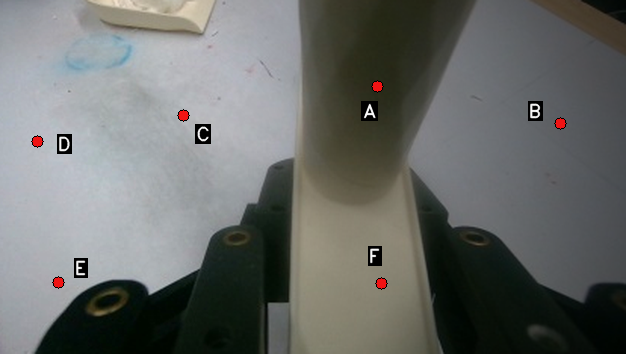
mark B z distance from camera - 253 mm
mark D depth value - 210 mm
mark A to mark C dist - 201 mm
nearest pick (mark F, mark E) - Mark F
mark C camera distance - 230 mm
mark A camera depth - 59 mm
